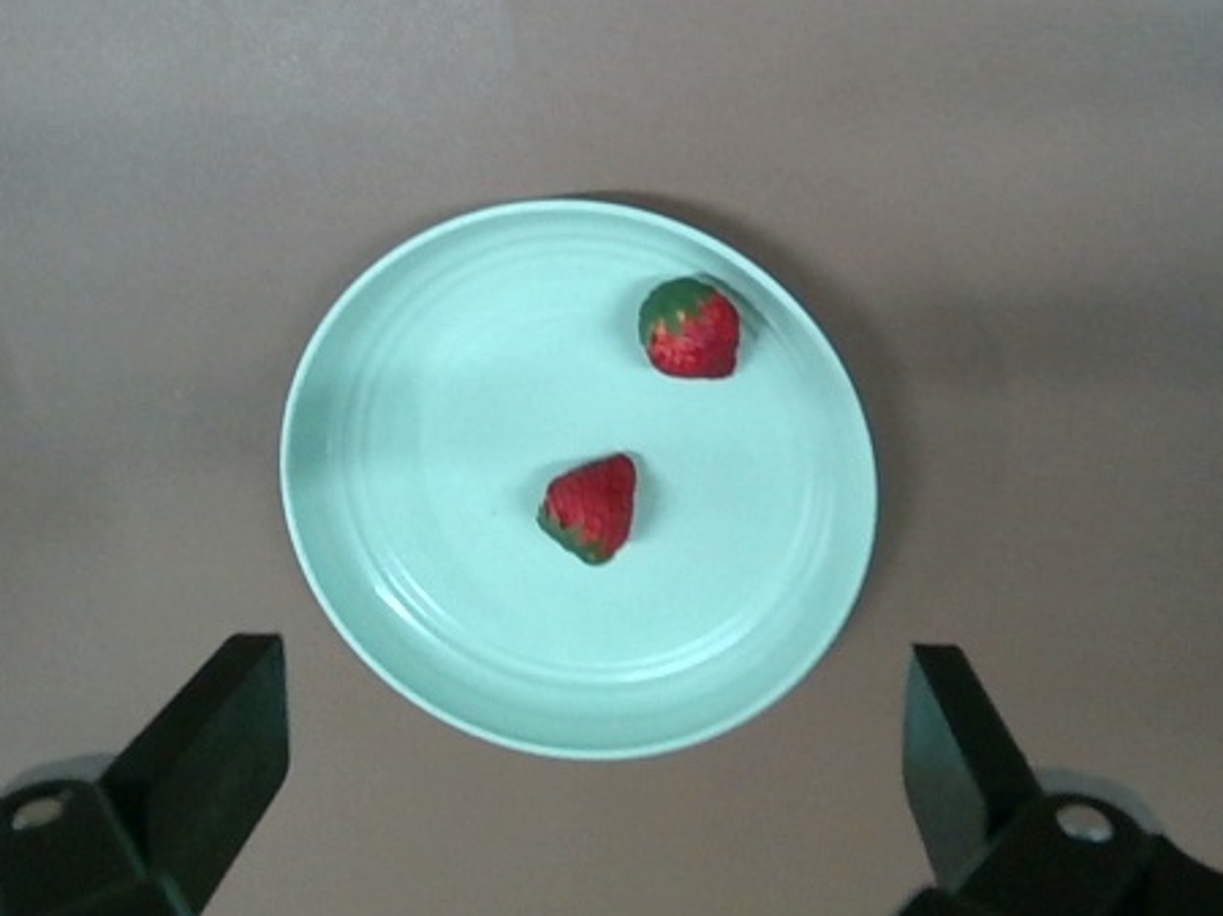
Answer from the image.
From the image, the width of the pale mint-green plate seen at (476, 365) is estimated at 19.8 centimeters.
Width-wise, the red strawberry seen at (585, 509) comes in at 2.8 centimeters.
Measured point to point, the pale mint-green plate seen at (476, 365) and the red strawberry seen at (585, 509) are 6.4 centimeters apart.
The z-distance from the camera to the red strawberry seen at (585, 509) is 34.4 centimeters.
